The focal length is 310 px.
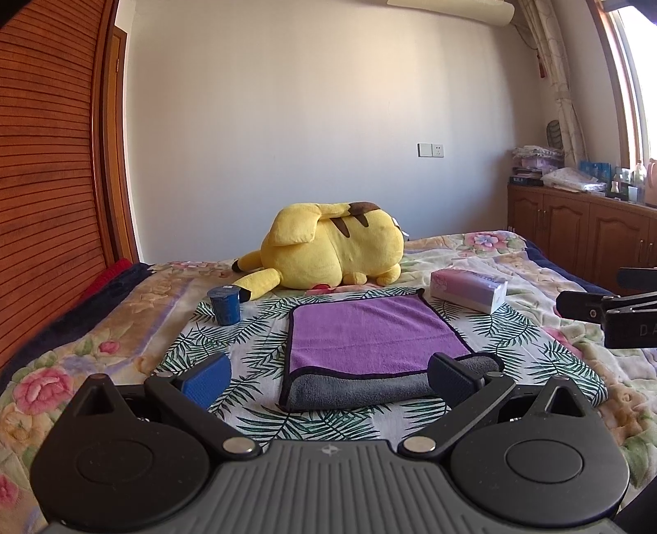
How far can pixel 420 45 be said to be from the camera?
57.36 inches

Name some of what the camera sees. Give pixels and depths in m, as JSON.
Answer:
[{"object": "bed", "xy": [534, 263], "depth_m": 0.898}, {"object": "purple towel", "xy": [370, 329], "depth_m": 0.537}, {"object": "white wall", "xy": [308, 123], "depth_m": 1.616}]

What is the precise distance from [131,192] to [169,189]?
301 millimetres

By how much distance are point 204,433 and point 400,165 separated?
1891 millimetres

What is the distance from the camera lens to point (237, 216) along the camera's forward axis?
5.837 feet

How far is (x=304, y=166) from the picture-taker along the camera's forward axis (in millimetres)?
1705

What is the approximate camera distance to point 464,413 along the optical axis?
7.1 centimetres

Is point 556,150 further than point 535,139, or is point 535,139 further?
point 535,139

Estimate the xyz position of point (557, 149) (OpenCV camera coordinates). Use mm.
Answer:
(1470, -885, 1445)

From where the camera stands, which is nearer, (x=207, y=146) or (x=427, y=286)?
(x=427, y=286)

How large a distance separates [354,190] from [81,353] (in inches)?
64.43

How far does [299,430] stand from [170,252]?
186.1 cm

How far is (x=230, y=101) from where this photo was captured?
152.2cm

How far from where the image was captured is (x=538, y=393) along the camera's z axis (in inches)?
3.06

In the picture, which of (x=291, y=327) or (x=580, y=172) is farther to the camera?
(x=580, y=172)

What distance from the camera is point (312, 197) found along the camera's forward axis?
5.829ft

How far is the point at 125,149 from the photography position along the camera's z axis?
151.8 cm

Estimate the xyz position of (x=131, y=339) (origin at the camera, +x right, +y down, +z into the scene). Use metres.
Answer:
(-0.417, 0.113, 0.529)
